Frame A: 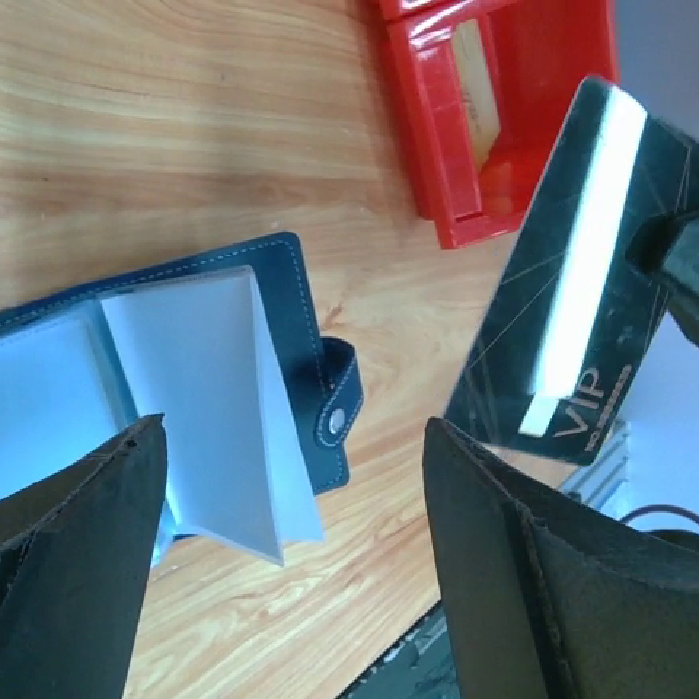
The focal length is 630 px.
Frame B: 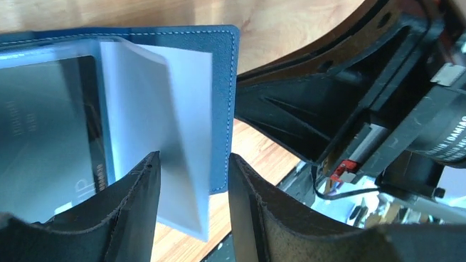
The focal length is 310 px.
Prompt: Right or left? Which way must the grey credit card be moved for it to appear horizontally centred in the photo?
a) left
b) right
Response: b

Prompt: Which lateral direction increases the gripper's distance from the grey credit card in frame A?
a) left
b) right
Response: a

